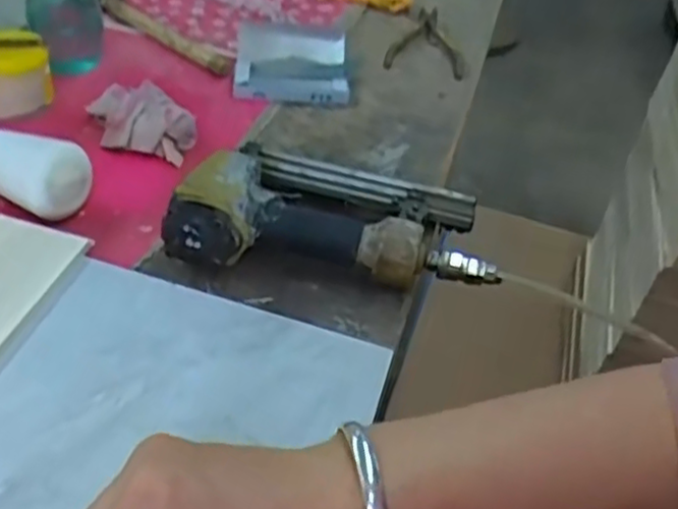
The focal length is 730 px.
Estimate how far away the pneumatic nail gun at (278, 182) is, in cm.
59.6
